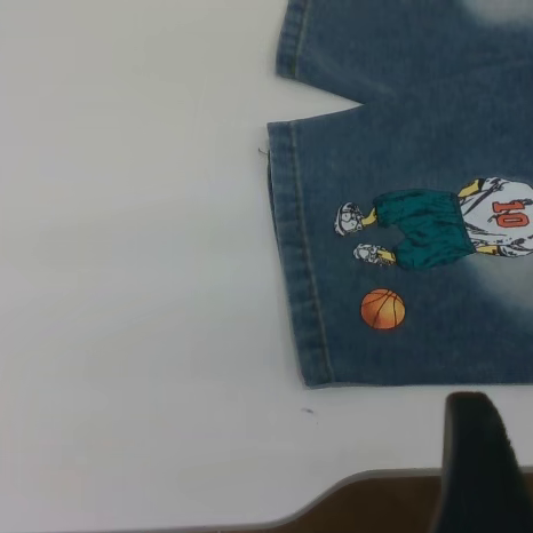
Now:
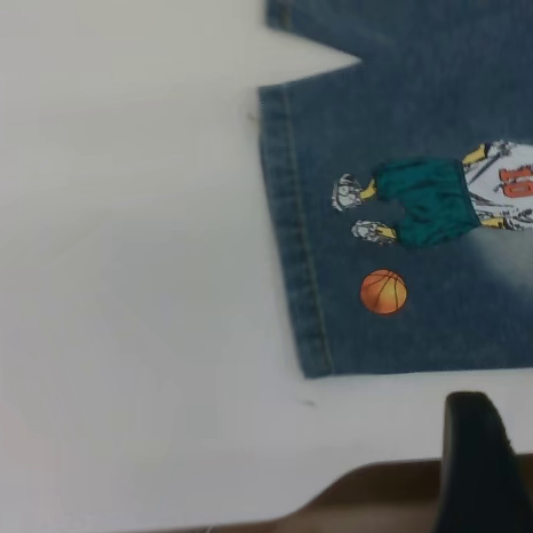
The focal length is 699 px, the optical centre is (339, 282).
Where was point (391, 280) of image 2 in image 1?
[390, 299]
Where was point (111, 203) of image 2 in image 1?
[121, 224]
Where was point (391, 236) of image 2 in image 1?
[390, 259]
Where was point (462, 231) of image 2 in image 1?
[458, 256]
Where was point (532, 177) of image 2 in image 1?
[523, 210]
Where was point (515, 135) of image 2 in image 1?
[507, 173]
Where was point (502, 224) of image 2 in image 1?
[496, 251]
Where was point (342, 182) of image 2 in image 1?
[345, 209]
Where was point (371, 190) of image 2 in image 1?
[372, 217]
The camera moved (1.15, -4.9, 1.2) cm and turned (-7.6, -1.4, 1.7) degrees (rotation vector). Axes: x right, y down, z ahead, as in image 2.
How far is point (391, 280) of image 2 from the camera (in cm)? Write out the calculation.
In image 1: (390, 299)
Lens distortion: small
Without the rotation = (390, 299) rotated by (7.6, 1.4, -1.7) degrees = (407, 204)
Parallax in y = 204 − 280 = -76 px
Pixels from centre = 204 − 282 = -78 px
Depth = (focal length × move down − pixels from centre × move ahead) / parallax = (699 × (-4.9) − (-78) × 1.2) / (-76) = (-3425.1 − (-93.6)) / (-76) = -3331.5 / (-76) = 43.8 cm
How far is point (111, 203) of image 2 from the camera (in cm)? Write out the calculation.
In image 1: (121, 224)
Lens distortion: small
Without the rotation = (121, 224) rotated by (7.6, 1.4, -1.7) degrees = (133, 136)
Parallax in y = 136 − 203 = -67 px
Pixels from centre = 136 − 282 = -146 px
Depth = (focal length × move down − pixels from centre × move ahead) / parallax = (699 × (-4.9) − (-146) × 1.2) / (-67) = (-3425.1 − (-175.2)) / (-67) = -3249.9 / (-67) = 48.5 cm
